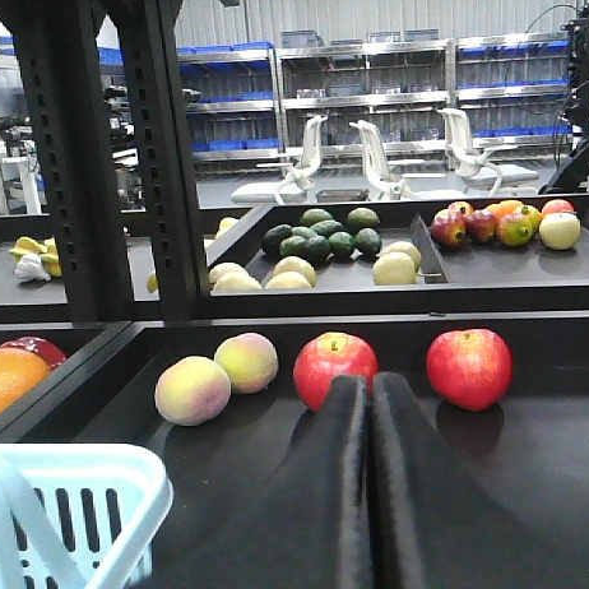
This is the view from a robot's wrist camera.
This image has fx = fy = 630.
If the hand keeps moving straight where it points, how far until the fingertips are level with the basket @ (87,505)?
0.226 m

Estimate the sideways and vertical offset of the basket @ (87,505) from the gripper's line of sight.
Left 0.176 m, down 0.221 m

